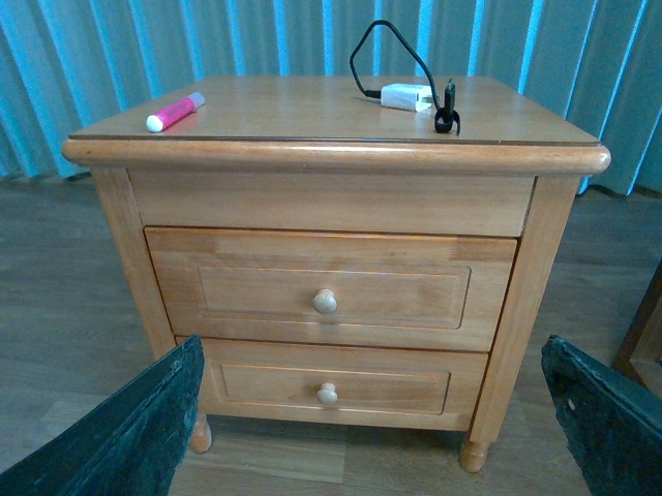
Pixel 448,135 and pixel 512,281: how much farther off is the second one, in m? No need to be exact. ~0.06 metres
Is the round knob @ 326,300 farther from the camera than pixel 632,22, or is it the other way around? Pixel 632,22
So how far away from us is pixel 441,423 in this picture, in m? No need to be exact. ~0.54 metres
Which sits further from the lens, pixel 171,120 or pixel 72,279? Pixel 72,279
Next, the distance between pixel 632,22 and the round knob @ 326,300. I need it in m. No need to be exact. ~1.32 metres
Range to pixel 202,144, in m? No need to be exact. ~0.36 metres
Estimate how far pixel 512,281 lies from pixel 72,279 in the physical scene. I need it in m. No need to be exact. ~1.08 metres
